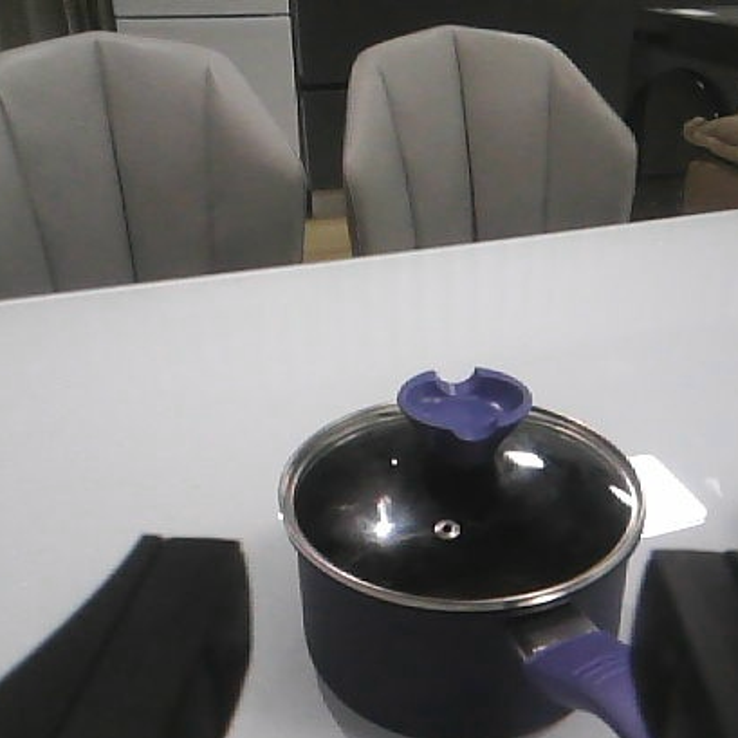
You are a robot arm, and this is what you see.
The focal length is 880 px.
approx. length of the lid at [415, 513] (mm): 171
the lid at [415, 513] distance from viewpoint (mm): 393
